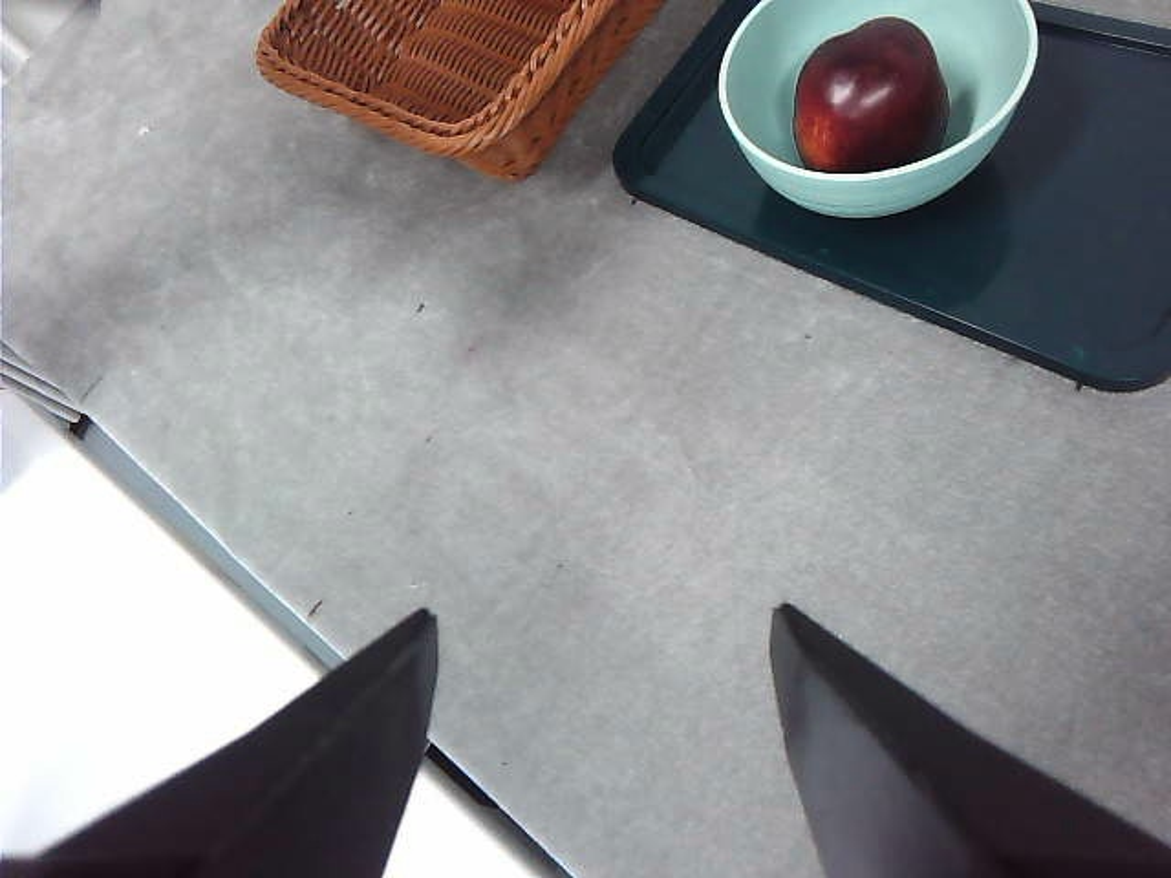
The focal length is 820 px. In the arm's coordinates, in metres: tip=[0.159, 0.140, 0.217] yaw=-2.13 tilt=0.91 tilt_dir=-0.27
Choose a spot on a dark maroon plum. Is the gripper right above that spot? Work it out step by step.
Dark maroon plum: pixel (870, 97)
Spot straight below the gripper: (794, 774)
Offset right in the image ≈ 0.063 m
Offset up in the image ≈ 0.238 m
Image right, in the arm's axes = (cos(yaw), sin(yaw)) = (cos(-2.13), sin(-2.13)) = (-0.531, -0.848)
Image up, in the arm's axes = (-sin(yaw), cos(yaw)) = (0.848, -0.531)
Move = offset right × image right + offset up × image up = 0.063 × (-0.531, -0.848) + 0.238 × (0.848, -0.531) = (0.168, -0.180) m
Target = tip + move = (0.159, 0.140) + (0.168, -0.180) = (0.327, -0.040) m
Length of the move = √(0.168² + (-0.180)²) = 0.246 m
Lined up (within 0.02 m)? 0.246 ≥ 0.02, so no
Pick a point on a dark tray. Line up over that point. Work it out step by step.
Dark tray: pixel (1080, 240)
Spot straight below the gripper: (794, 774)
Offset right in the image ≈ 0.134 m
Offset up in the image ≈ 0.193 m
Image right, in the arm's axes = (cos(yaw), sin(yaw)) = (cos(-2.13), sin(-2.13)) = (-0.531, -0.848)
Image up, in the arm's axes = (-sin(yaw), cos(yaw)) = (0.848, -0.531)
Move = offset right × image right + offset up × image up = 0.134 × (-0.531, -0.848) + 0.193 × (0.848, -0.531) = (0.093, -0.216) m
Target = tip + move = (0.159, 0.140) + (0.093, -0.216) = (0.252, -0.076) m
Length of the move = √(0.093² + (-0.216)²) = 0.235 m
Lined up already (within 0.02 m)? 0.235 ≥ 0.02, so no
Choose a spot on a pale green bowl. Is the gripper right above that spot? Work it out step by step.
Pale green bowl: pixel (762, 101)
Spot straight below the gripper: (794, 774)
Offset right in the image ≈ 0.021 m (measured parallel to the ground, though from here the point appears left of the landing spot)
Offset up in the image ≈ 0.273 m
Image right, in the arm's axes = (cos(yaw), sin(yaw)) = (cos(-2.13), sin(-2.13)) = (-0.531, -0.848)
Image up, in the arm's axes = (-sin(yaw), cos(yaw)) = (0.848, -0.531)
Move = offset right × image right + offset up × image up = 0.021 × (-0.531, -0.848) + 0.273 × (0.848, -0.531) = (0.220, -0.163) m
Target = tip + move = (0.159, 0.140) + (0.220, -0.163) = (0.379, -0.023) m
Length of the move = √(0.220² + (-0.163)²) = 0.274 m
Lined up (within 0.02 m)? 0.274 ≥ 0.02, so no
